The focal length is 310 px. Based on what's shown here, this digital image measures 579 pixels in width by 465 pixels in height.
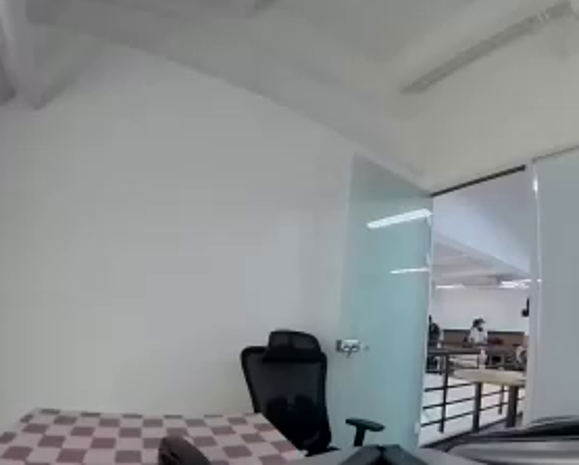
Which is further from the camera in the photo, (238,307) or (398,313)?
(398,313)

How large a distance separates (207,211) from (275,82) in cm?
110.5

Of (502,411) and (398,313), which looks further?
(502,411)

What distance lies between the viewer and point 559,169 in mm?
1595

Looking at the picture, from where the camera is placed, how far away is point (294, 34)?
8.016ft

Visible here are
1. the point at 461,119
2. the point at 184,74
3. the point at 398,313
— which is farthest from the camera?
the point at 461,119

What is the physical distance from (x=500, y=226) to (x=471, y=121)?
3.146 feet

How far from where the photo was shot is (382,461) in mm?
84

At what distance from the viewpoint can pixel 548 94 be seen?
1.746m

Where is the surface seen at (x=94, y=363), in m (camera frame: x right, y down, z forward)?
(-0.966, 0.578, 1.396)

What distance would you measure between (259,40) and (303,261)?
163.8cm

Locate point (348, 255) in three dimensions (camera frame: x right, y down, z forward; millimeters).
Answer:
(393, 149, 2099)

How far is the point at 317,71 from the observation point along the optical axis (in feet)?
8.092

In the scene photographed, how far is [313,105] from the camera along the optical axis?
2427mm

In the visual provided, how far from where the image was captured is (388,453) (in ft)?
0.284

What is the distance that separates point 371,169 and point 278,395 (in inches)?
66.81

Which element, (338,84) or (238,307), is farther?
(338,84)

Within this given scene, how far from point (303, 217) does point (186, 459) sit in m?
1.595

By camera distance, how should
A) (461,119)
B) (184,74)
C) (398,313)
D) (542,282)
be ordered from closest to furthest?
(542,282) → (184,74) → (398,313) → (461,119)

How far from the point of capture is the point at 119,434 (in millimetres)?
776

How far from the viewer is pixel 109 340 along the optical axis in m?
1.450

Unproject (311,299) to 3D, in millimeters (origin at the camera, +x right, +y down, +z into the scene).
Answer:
(127, 412, 1940)

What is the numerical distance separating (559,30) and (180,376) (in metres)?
3.484
